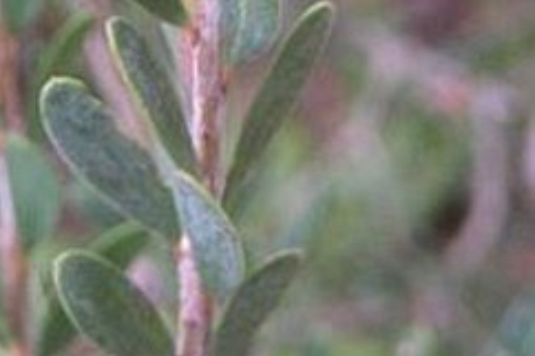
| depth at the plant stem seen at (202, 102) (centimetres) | 20.6 |
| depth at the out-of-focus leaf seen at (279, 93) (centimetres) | 21.6 |
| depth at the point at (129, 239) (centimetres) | 23.7 |
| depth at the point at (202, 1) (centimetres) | 20.6 |
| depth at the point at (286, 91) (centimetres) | 21.6 |
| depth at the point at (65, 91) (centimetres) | 21.1 |
